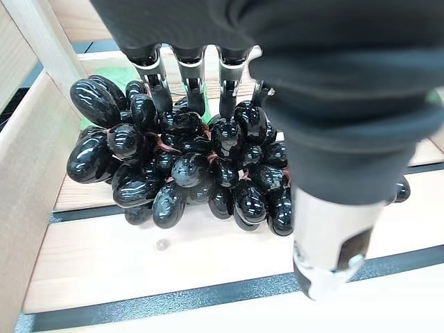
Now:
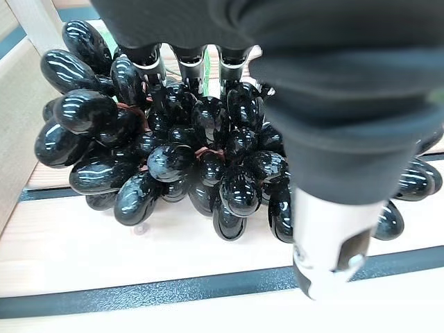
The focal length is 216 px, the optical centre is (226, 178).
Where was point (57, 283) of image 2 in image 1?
[94, 296]
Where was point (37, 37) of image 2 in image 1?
[54, 71]
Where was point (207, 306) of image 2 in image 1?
[223, 310]
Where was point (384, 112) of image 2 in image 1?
on the gripper
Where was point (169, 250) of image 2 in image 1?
[188, 262]
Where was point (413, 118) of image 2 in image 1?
on the gripper
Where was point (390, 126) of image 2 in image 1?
on the gripper
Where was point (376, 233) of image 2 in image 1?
hidden
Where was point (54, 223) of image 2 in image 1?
[84, 242]
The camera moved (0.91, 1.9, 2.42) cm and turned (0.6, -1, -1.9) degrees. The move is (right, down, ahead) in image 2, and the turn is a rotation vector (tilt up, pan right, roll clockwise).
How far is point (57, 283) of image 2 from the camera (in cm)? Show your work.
In image 1: (94, 296)
Lens distortion: small
With the camera's turn undone = (94, 296) rotated by (-0.6, 1, 1.9) degrees = (95, 293)
Shift in x = 95 - 57 = 38 px
Pixels from centre = 95 - 226 = -131 px
Depth = (focal length * move right - pixels from centre * move ahead) / shift = (216 * 0.91 - (-131) * 2.42) / 38 = (196.56 - (-317.02)) / 38 = 513.58 / 38 = 13.5 cm
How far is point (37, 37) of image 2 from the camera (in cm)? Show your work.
In image 1: (54, 71)
Lens distortion: small
With the camera's turn undone = (54, 71) rotated by (-0.6, 1, 1.9) degrees = (64, 70)
Shift in y = 70 - 37 = 33 px
Pixels from centre = 70 - 178 = -108 px
Depth = (focal length * move down - pixels from centre * move ahead) / shift = (216 * 1.9 - (-108) * 2.42) / 33 = (410.4 - (-261.36)) / 33 = 671.76 / 33 = 20.4 cm
